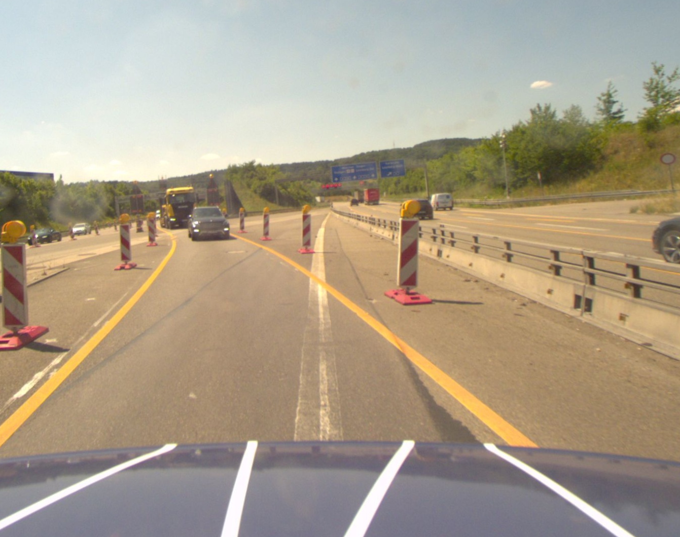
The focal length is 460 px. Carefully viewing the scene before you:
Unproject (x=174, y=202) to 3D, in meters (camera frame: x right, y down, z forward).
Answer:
(-14.37, -5.56, 37.10)

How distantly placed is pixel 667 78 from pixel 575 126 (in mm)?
11977

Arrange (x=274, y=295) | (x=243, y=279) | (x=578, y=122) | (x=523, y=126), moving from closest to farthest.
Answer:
1. (x=274, y=295)
2. (x=243, y=279)
3. (x=578, y=122)
4. (x=523, y=126)

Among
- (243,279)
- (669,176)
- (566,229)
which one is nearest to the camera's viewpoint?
(243,279)

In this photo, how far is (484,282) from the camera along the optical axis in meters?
9.47

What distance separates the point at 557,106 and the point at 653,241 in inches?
2050

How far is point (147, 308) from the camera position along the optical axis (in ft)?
25.6

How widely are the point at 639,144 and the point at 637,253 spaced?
150 feet

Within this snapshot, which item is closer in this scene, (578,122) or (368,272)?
(368,272)

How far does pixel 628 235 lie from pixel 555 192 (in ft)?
113

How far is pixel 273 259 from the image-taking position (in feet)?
45.5

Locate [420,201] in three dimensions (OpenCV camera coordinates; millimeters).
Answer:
(5023, -4690, 32860)

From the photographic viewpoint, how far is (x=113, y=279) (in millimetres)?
11012

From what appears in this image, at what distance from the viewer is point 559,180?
2112 inches

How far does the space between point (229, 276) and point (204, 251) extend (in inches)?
261

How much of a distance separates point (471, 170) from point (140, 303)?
78.0 metres

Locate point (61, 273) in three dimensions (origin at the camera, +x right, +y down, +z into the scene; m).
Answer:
(-7.89, 0.20, 11.84)

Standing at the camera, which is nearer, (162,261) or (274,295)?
(274,295)

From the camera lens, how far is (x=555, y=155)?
53.7 meters

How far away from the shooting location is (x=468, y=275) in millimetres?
10087

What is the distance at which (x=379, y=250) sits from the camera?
15536 millimetres

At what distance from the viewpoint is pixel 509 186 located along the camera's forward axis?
54.5 m

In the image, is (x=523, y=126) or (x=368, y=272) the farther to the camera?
(x=523, y=126)
